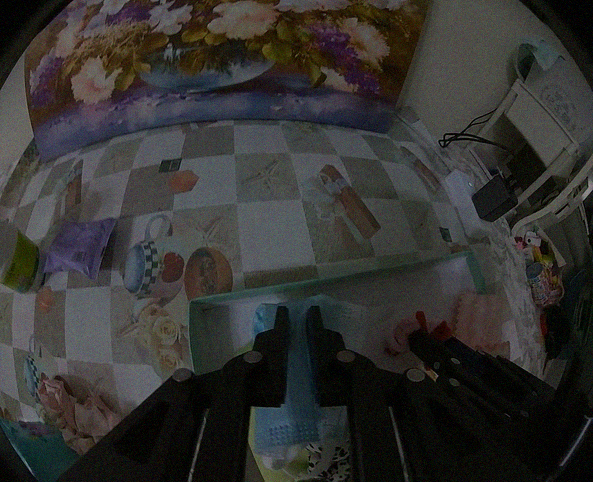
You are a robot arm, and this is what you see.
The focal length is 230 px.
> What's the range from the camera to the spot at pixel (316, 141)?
10.5 inches.
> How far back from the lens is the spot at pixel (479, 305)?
7.0 inches.
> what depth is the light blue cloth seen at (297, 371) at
4.1 inches.
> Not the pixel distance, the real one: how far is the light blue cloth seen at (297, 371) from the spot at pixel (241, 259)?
4.2 inches.
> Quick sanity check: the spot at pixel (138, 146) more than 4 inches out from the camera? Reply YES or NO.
YES.
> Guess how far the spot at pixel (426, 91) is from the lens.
12.8 inches.
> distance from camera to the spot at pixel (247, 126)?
10.1 inches.
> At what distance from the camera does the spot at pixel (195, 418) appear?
2.1 inches.
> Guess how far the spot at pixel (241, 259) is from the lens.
7.2 inches.
